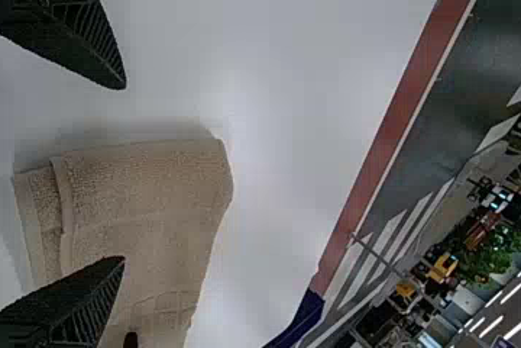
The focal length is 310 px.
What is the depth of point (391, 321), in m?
7.872
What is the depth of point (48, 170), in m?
0.222
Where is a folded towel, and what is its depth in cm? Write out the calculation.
Position in the image: (154, 189)
Endpoints: (27, 255), (213, 240)
Size in pixels = √((213 − 27)² + (255 − 240)²) = 187 px
Physical size ≈ 17.2 cm
Depth = focal length × physical size / size in pixels = 310 × 17.2 / 187 = 28.5 cm
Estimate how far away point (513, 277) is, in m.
8.210
